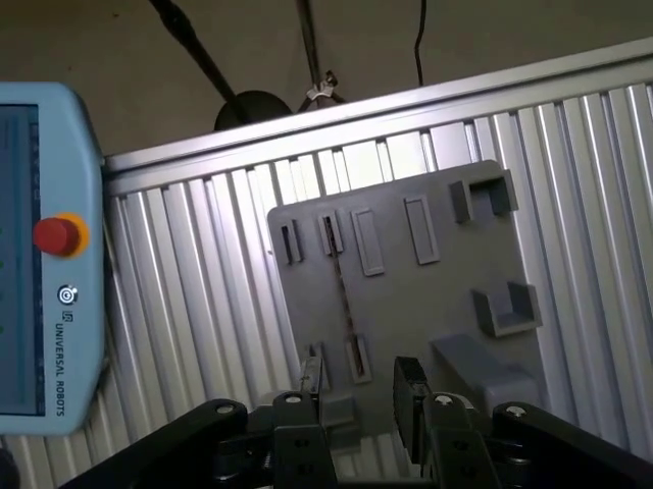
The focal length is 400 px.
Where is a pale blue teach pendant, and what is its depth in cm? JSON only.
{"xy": [40, 305], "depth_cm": 33.5}
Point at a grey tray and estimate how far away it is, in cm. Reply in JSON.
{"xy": [430, 296], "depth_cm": 35.0}
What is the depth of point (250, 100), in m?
1.09
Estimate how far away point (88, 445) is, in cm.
37.0
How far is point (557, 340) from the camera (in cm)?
35.4
